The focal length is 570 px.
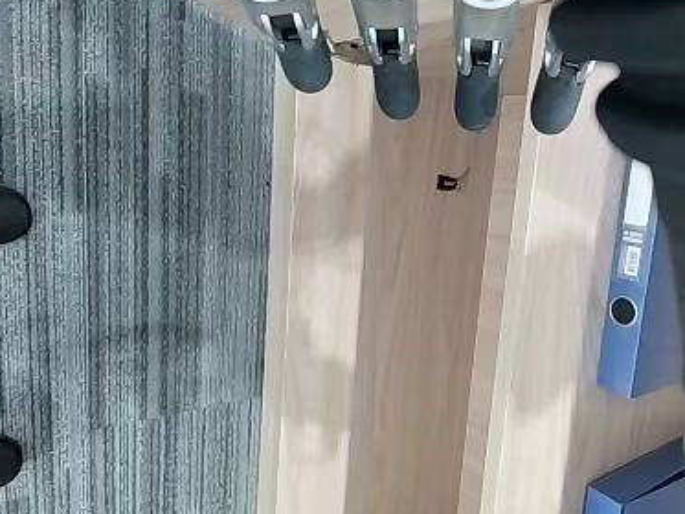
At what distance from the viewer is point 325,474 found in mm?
829

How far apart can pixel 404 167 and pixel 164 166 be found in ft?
0.99

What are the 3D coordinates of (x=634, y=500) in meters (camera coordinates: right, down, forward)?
(0.276, 0.231, 0.511)

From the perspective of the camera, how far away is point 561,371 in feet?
1.54

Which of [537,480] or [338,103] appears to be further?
[338,103]

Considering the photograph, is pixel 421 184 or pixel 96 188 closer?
pixel 96 188

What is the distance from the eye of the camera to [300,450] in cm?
80.1

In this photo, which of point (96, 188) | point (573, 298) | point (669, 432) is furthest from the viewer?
point (96, 188)

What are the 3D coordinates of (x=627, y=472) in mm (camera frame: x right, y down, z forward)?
(282, 215, 537)

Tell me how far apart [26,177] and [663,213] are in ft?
2.25

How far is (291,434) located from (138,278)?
278 mm

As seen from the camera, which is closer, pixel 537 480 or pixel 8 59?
pixel 537 480

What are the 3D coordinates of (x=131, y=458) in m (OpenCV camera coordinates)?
(-0.253, 0.247, 0.758)

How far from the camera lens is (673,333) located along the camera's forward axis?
472 millimetres

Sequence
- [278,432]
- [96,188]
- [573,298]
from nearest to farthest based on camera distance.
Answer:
[573,298]
[96,188]
[278,432]

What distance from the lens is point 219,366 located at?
79.2cm

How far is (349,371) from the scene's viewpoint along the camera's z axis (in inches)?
32.02

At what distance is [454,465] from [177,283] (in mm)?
544

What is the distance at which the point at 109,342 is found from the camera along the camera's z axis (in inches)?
28.39

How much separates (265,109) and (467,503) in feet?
2.32

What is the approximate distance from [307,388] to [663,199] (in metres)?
0.75

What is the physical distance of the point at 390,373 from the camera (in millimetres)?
849

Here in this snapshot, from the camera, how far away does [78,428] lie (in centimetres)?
72.2
